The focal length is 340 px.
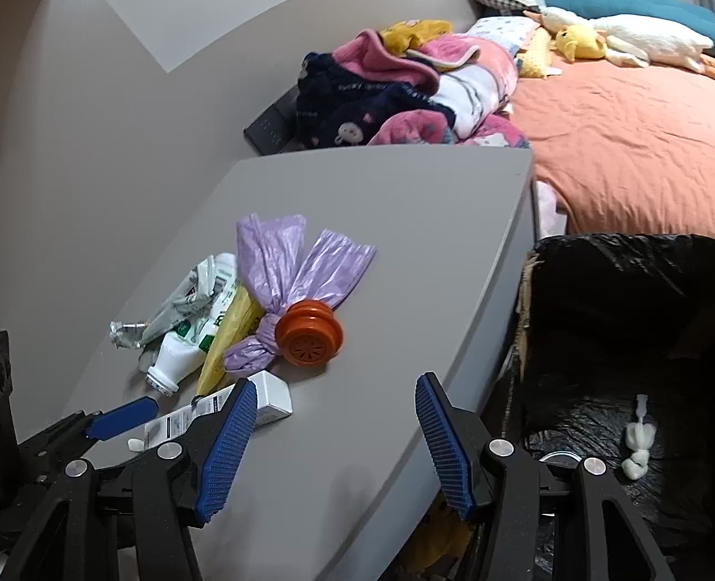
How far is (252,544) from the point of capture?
168 millimetres

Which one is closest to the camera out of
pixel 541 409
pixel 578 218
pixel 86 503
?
pixel 86 503

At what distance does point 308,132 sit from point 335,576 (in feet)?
2.089

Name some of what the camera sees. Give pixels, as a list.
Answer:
- plush goose (650, 40)
- bed (656, 147)

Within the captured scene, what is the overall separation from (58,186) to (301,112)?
0.444 m

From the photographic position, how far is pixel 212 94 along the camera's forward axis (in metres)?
0.484

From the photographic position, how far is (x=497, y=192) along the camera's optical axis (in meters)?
0.253

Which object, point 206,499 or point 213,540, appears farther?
point 213,540

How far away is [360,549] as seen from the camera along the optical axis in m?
0.171

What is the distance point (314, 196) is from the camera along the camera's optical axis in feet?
1.195

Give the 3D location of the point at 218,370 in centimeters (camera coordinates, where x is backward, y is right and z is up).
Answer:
(-24.8, -11.1, -6.3)

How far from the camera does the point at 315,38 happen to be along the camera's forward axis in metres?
0.605

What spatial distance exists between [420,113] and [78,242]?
545 millimetres

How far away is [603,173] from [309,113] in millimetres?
608

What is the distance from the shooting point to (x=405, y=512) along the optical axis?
0.221 metres

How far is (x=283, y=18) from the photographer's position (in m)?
0.529

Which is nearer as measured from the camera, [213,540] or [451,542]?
[213,540]

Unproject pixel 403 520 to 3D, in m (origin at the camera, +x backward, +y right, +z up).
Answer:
(-0.226, 0.040, -0.185)
